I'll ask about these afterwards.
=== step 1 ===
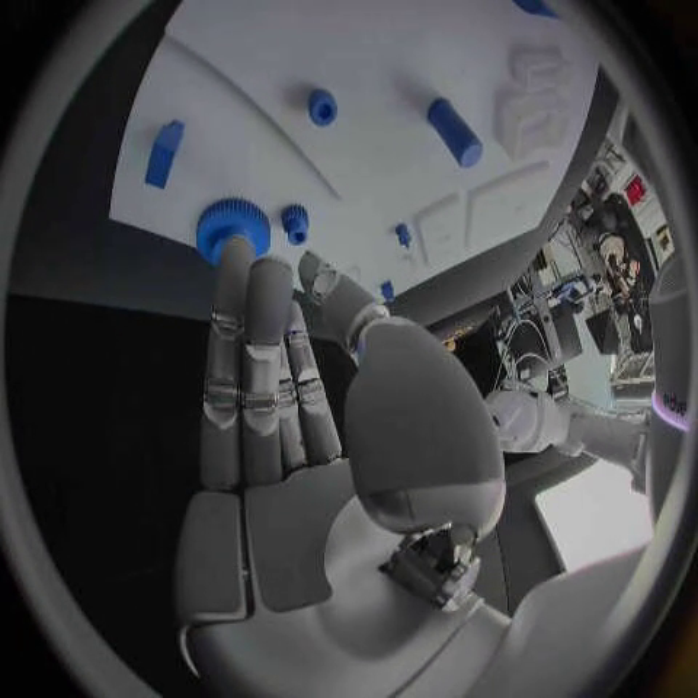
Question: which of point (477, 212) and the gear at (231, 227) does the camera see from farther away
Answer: Point (477, 212)

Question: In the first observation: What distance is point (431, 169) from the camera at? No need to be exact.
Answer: 125 mm

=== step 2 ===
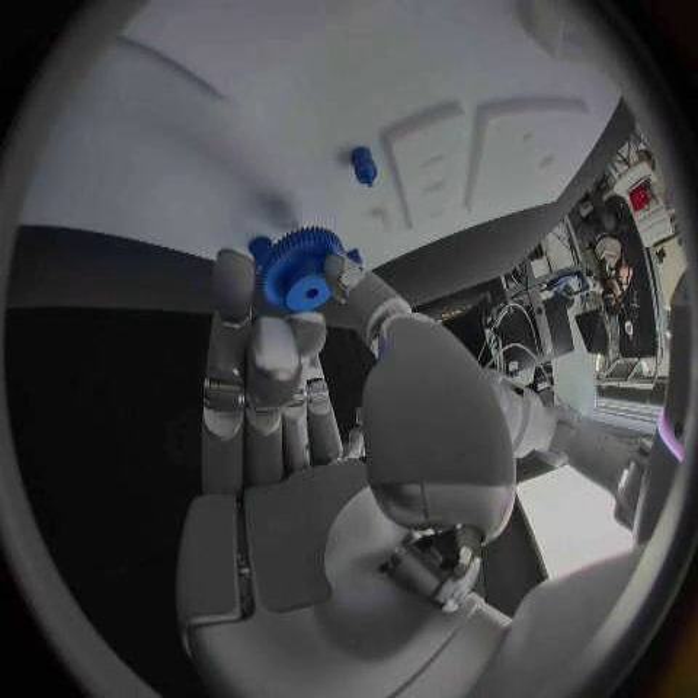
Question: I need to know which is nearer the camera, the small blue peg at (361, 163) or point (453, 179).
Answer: The small blue peg at (361, 163)

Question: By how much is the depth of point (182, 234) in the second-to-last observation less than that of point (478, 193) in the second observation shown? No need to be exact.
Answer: 26 mm

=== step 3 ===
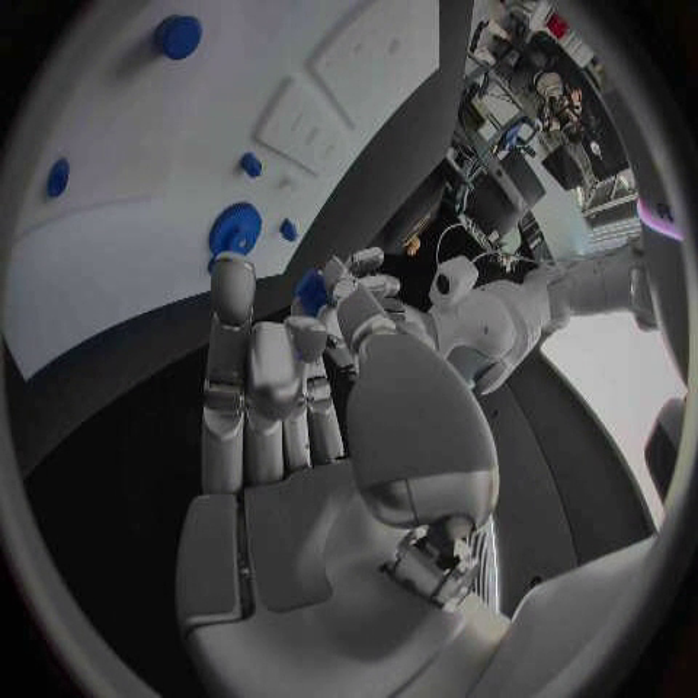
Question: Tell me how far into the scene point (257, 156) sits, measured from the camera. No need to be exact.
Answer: 132 mm

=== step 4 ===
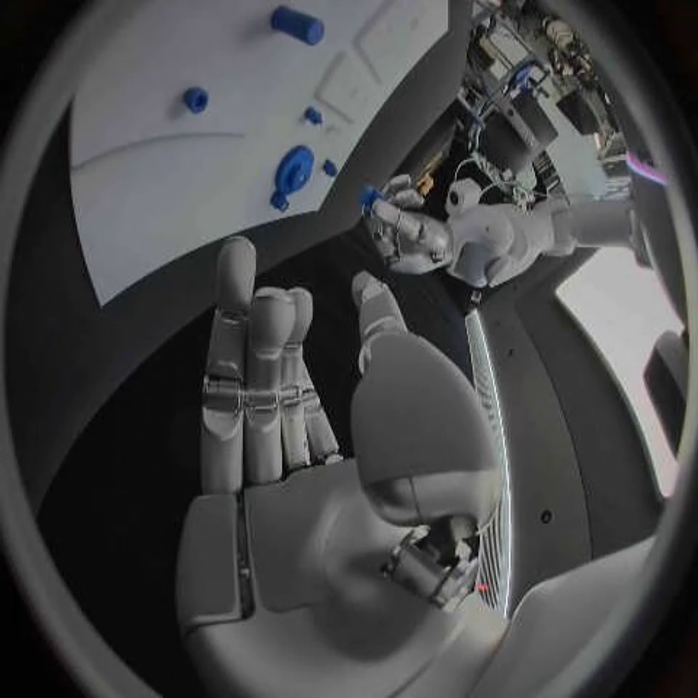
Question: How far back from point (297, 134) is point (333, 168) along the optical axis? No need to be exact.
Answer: 91 mm

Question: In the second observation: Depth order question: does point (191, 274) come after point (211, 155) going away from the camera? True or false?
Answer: True

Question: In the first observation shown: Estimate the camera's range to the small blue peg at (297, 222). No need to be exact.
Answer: 134 mm

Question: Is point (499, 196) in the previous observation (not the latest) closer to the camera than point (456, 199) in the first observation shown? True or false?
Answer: False

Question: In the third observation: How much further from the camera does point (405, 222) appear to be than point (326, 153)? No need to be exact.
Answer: 1055 mm

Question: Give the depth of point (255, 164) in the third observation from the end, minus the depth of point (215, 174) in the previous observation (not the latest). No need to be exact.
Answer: -28 mm

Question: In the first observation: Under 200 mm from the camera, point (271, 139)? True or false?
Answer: True

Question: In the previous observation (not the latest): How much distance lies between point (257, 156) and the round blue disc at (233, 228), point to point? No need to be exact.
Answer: 61 mm

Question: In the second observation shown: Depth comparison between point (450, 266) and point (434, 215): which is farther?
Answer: Point (450, 266)

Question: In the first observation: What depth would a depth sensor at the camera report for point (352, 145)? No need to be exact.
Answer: 99 mm

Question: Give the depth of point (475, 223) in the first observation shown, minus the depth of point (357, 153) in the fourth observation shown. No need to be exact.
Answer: -121 mm

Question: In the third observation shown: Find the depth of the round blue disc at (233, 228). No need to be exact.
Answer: 163 mm

